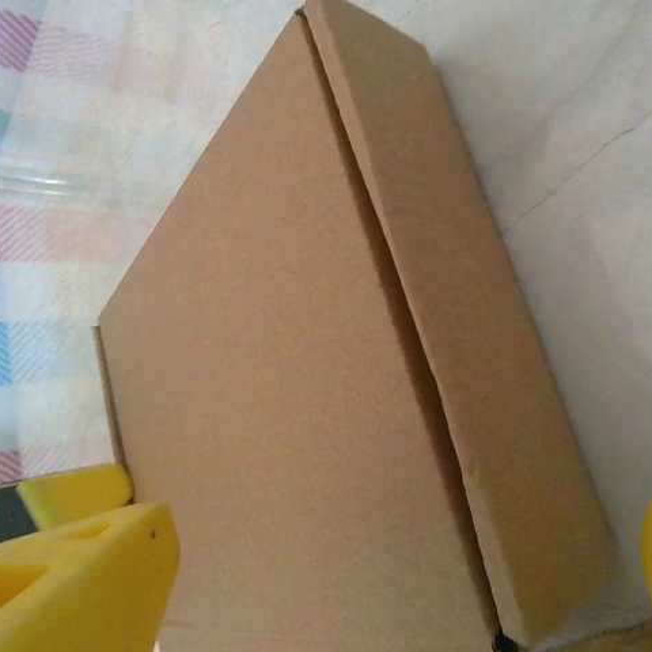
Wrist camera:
How far forward until the jaws are level with the box seen at x=283, y=394?
A. 4.7 cm
B. 2.3 cm
C. 1.1 cm
D. 9.5 cm
Answer: A. 4.7 cm
The box seen at x=283, y=394, relative to the gripper: left side or right side?
A. left
B. right
Answer: A. left
